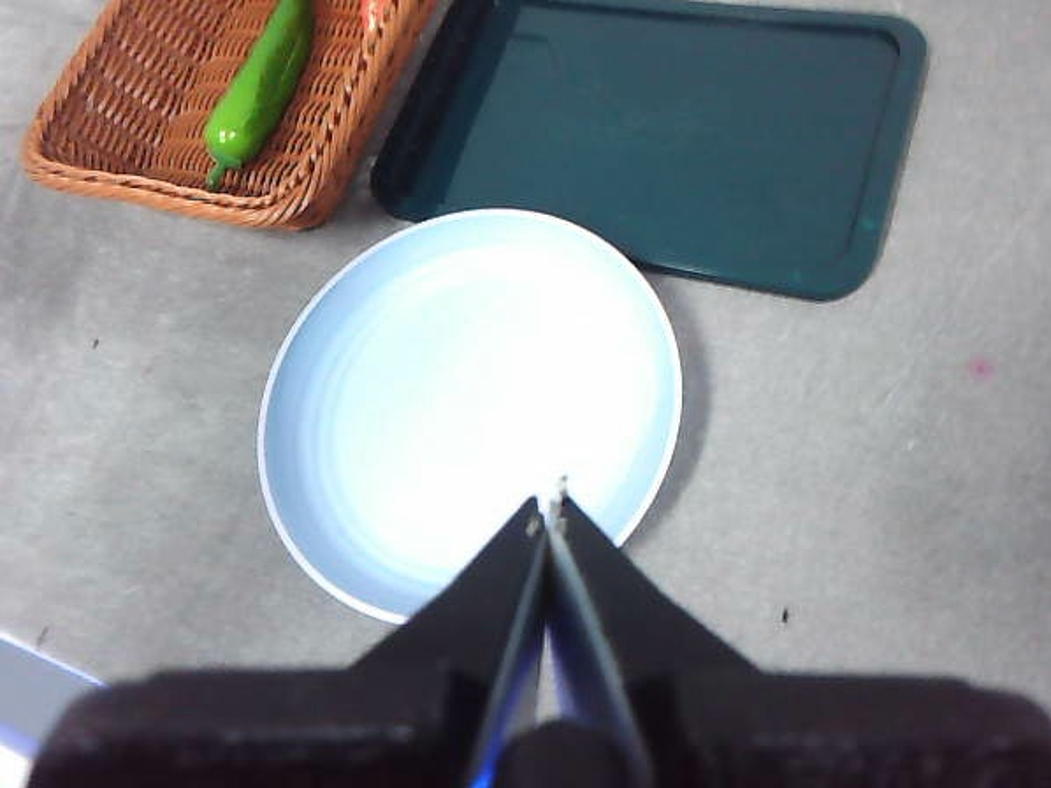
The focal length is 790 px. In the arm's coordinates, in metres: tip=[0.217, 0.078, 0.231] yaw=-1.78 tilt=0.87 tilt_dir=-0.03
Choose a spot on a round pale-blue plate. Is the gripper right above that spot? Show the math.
Round pale-blue plate: at (326, 437)
Where the gripper would land: (653, 690)
Gap right in the image ≈ -0.156 m
Gap up in the image ≈ 0.116 m
Image right, in the arm's axes = (cos(yaw), sin(yaw)) = (cos(-1.78), sin(-1.78)) = (-0.208, -0.978)
Image up, in the arm's axes = (-sin(yaw), cos(yaw)) = (0.978, -0.208)
Move = gap right * image right + gap up * image up = -0.156 * (-0.208, -0.978) + 0.116 * (0.978, -0.208) = (0.146, 0.128) m
New position = tip + move = (0.217, 0.078) + (0.146, 0.128) = (0.363, 0.206) m
Length of the move = sqrt(0.146^2 + 0.128^2) = 0.194 m
Lined up (within 0.02 m)? 0.194 >= 0.02, so no
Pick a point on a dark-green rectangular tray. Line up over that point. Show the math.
Dark-green rectangular tray: at (782, 122)
Where the gripper would land: (653, 690)
Gap right in the image ≈ 0.079 m
Gap up in the image ≈ 0.262 m
Image right, in the arm's axes = (cos(yaw), sin(yaw)) = (cos(-1.78), sin(-1.78)) = (-0.208, -0.978)
Image up, in the arm's axes = (-sin(yaw), cos(yaw)) = (0.978, -0.208)
Move = gap right * image right + gap up * image up = 0.079 * (-0.208, -0.978) + 0.262 * (0.978, -0.208) = (0.240, -0.132) m
New position = tip + move = (0.217, 0.078) + (0.240, -0.132) = (0.457, -0.054) m
Length of the move = sqrt(0.240^2 + (-0.132)^2) = 0.274 m
Lined up already (within 0.02 m)? 0.274 >= 0.02, so no
